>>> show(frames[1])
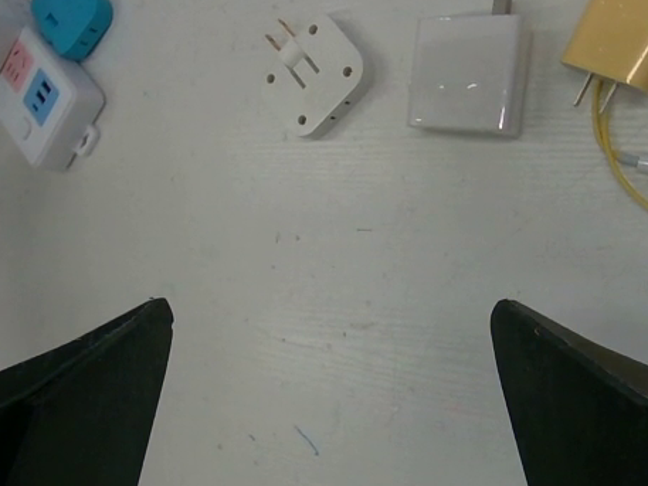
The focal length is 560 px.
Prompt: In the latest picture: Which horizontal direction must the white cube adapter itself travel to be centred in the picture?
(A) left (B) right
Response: (A) left

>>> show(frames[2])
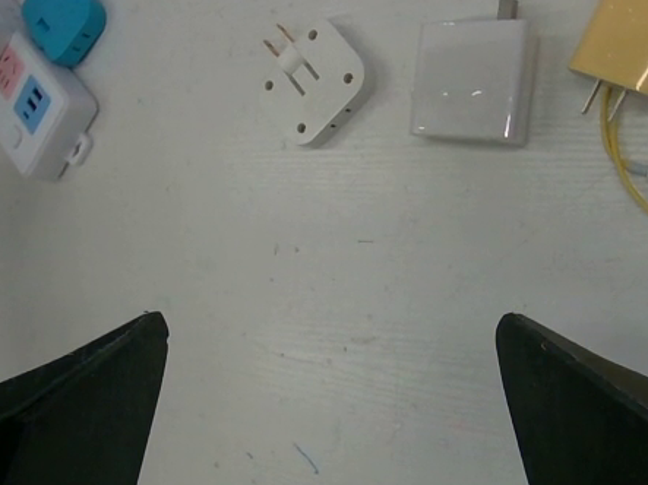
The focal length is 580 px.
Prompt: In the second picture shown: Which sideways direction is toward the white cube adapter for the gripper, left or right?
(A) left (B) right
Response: (B) right

